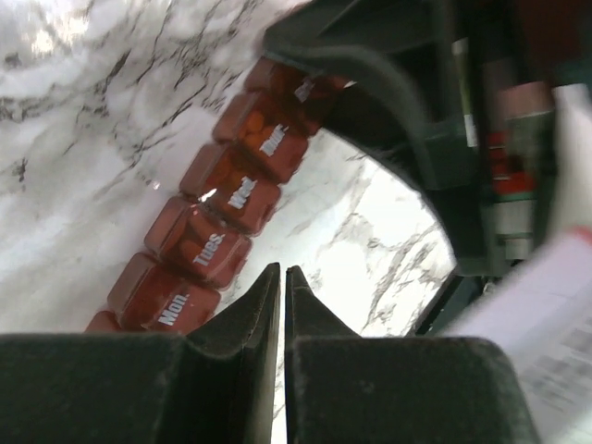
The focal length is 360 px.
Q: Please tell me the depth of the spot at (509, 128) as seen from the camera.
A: 8.2 centimeters.
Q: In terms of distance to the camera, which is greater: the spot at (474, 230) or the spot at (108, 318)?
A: The spot at (108, 318).
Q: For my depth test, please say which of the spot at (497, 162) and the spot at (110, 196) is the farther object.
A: The spot at (110, 196).
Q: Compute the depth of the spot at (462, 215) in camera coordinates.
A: 13.0 centimeters.
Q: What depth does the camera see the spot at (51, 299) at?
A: 14.0 centimeters.
